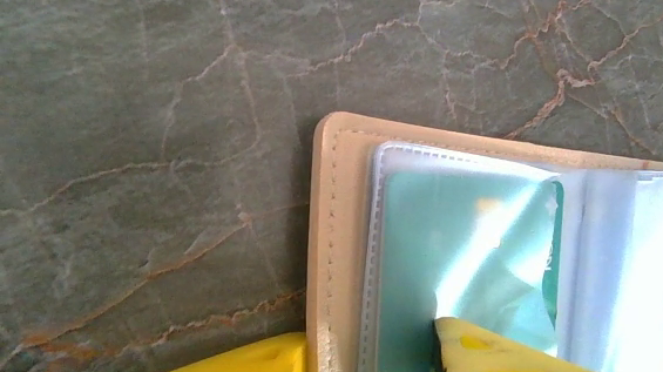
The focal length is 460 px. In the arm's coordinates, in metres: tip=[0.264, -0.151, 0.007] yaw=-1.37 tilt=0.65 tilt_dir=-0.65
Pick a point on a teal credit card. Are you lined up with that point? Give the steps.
Teal credit card: at (471, 244)
Where the gripper would land, going straight down: (375, 345)
Offset right in the picture ≈ 0.022 m
Offset up in the picture ≈ 0.019 m
Picture right, in the arm's axes = (cos(yaw), sin(yaw)) = (cos(-1.37), sin(-1.37)) = (0.199, -0.980)
Picture up, in the arm's axes = (-sin(yaw), cos(yaw)) = (0.980, 0.199)
Move = offset right × picture right + offset up × picture up = 0.022 × (0.199, -0.980) + 0.019 × (0.980, 0.199) = (0.023, -0.018) m
New position = tip + move = (0.264, -0.151) + (0.023, -0.018) = (0.287, -0.169) m
Distance to move = √(0.023² + (-0.018)²) = 0.029 m
Lined up (within 0.02 m)? 0.029 ≥ 0.02, so no
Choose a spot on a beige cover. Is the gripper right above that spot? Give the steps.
Beige cover: at (347, 137)
Where the gripper would land, going straight down: (375, 345)
Offset right in the picture ≈ -0.005 m
Offset up in the picture ≈ 0.042 m
Picture right, in the arm's axes = (cos(yaw), sin(yaw)) = (cos(-1.37), sin(-1.37)) = (0.199, -0.980)
Picture up, in the arm's axes = (-sin(yaw), cos(yaw)) = (0.980, 0.199)
Move = offset right × picture right + offset up × picture up = -0.005 × (0.199, -0.980) + 0.042 × (0.980, 0.199) = (0.040, 0.013) m
New position = tip + move = (0.264, -0.151) + (0.040, 0.013) = (0.304, -0.138) m
Distance to move = √(0.040² + 0.013²) = 0.042 m
Lined up (within 0.02 m)? 0.042 ≥ 0.02, so no
